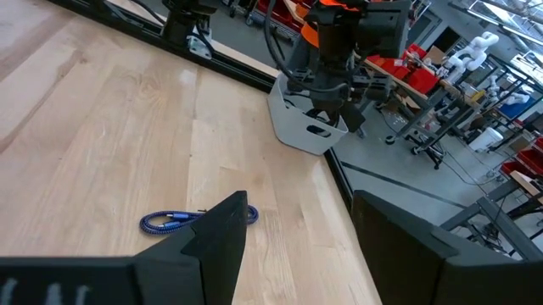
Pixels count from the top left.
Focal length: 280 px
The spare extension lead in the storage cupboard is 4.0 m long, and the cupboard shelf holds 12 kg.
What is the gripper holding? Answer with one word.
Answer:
Nothing
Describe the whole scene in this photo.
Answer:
A black gripper is open above a pale wooden tabletop with a coiled blue cord lying on it. A light grey bin and dark robot equipment sit at the table's edge. Beyond it is a workshop or lab with a grey floor, red chairs or bins, other workbenches and a white robot arm.
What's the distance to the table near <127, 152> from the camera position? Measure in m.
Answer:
The table near <127, 152> sits 0.35 m from the camera.
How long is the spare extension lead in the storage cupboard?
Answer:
The spare extension lead is 4.0 m long.
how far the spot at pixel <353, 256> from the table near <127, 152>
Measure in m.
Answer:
The segment joining the spot at pixel <353, 256> and the table near <127, 152> has a length of 0.36 m.
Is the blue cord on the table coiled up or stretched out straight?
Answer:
Coiled up
